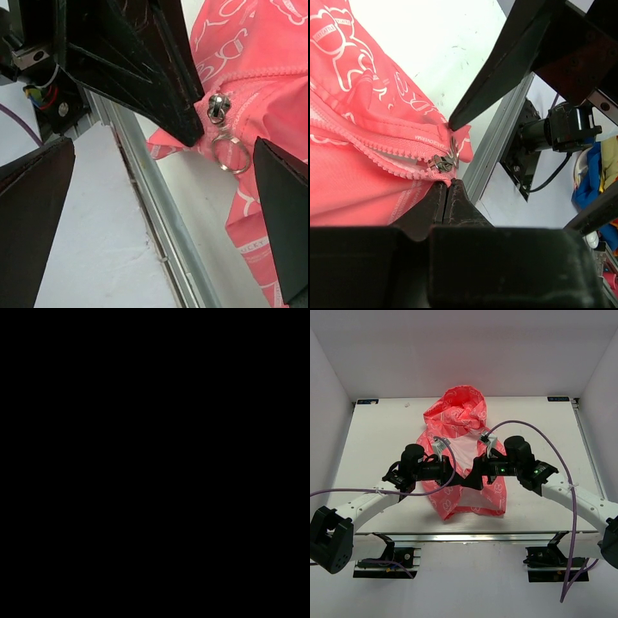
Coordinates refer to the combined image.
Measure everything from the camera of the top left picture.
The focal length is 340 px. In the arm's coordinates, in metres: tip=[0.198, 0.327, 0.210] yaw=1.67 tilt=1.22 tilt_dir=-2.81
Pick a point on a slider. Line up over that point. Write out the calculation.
Slider: pixel (218, 107)
Where the gripper would land: (198, 154)
Offset right in the image ≈ 0.016 m
Offset up in the image ≈ 0.022 m
Image right, in the arm's axes = (cos(yaw), sin(yaw)) = (cos(1.67), sin(1.67)) = (-0.099, 0.995)
Image up, in the arm's axes = (-sin(yaw), cos(yaw)) = (-0.995, -0.099)
Move = offset right × image right + offset up × image up = 0.016 × (-0.099, 0.995) + 0.022 × (-0.995, -0.099) = (-0.023, 0.014) m
New position = tip + move = (0.198, 0.327) + (-0.023, 0.014) = (0.175, 0.341) m
Distance to move = √((-0.023)² + 0.014²) = 0.027 m
Lined up to begin with (within 0.02 m)? 0.027 ≥ 0.02, so no
